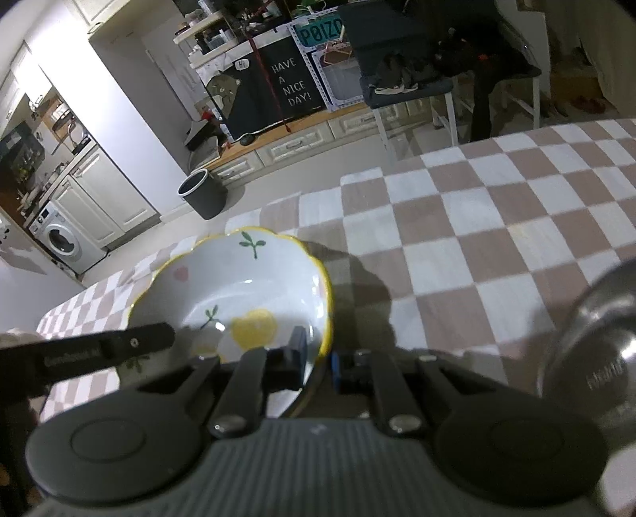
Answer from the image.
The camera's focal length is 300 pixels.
Of point x=543, y=333 and point x=105, y=100, the one nearer the lens is point x=543, y=333.
Of point x=103, y=463 and point x=357, y=176, the one nearer the lens is point x=103, y=463.
Of point x=510, y=186 and point x=369, y=64, the one nearer the lens is point x=510, y=186.
